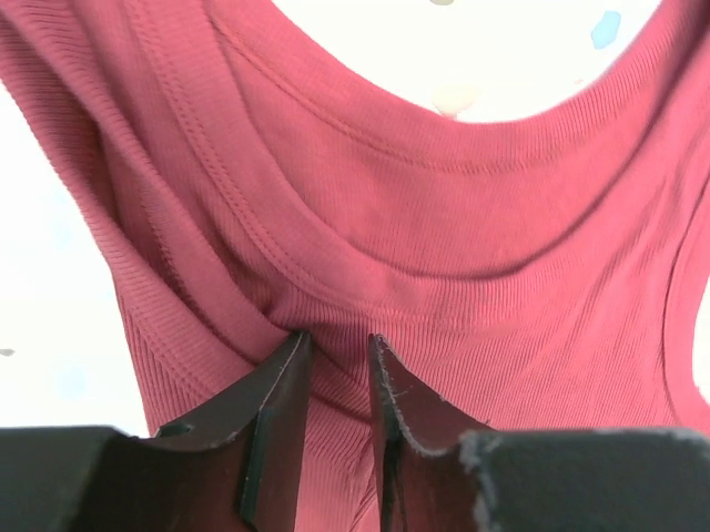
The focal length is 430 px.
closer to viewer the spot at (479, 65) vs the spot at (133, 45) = The spot at (133, 45)
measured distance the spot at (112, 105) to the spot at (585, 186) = 16.3 cm
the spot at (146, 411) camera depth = 13.9 cm
